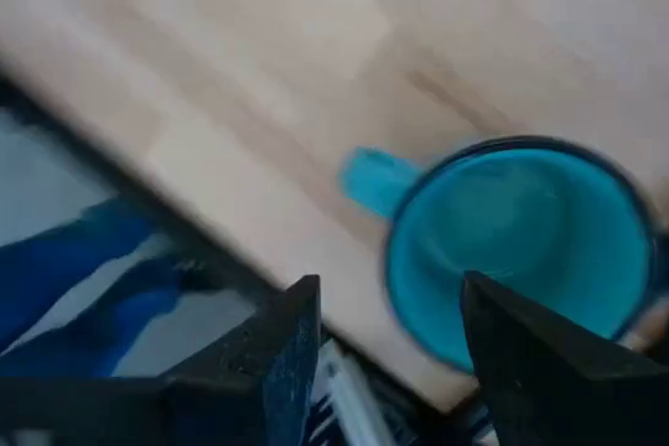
Query: sideways offset the teal mug vs gripper
Roughly is fine. Don't use digits.
Result: nine centimetres right
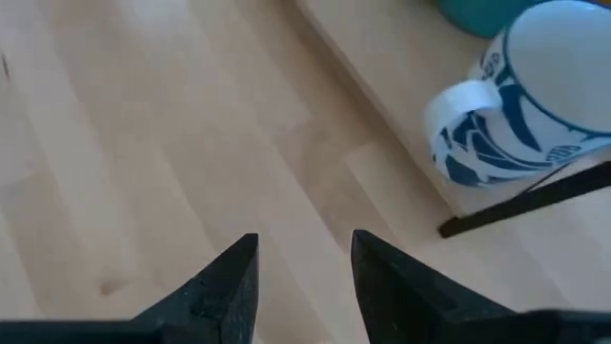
Query: sideways offset the patterned mug at pixel <526, 95> vs gripper
Roughly is fine. Don't use digits.
Result: eleven centimetres right
